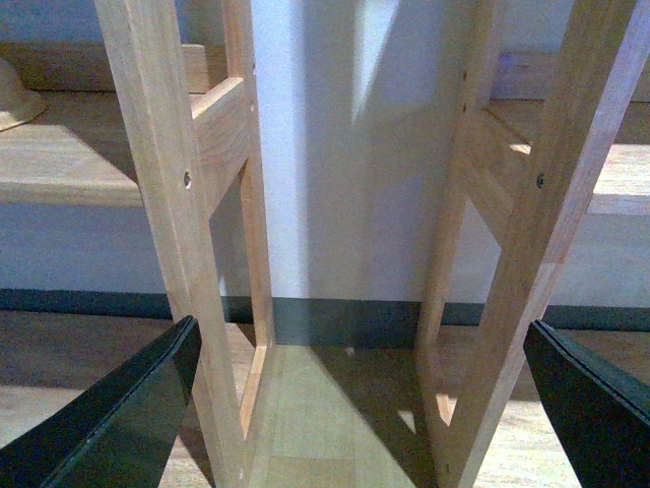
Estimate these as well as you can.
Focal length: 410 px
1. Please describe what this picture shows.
The picture shows two wooden shelving units standing side by side against a pale wall, with a beige rounded object partly visible on a shelf at the left and dark gripper fingers at the lower edges.
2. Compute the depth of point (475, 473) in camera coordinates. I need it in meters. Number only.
0.443
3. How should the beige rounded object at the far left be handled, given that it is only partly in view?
Reposition the camera before grasping it.
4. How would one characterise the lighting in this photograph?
The lighting is uneven, with bright patches and distinct shadows on the wall and wood.
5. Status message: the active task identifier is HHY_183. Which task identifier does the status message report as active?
The active task identifier is HHY_183.
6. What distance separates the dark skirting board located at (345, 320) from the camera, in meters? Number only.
0.702
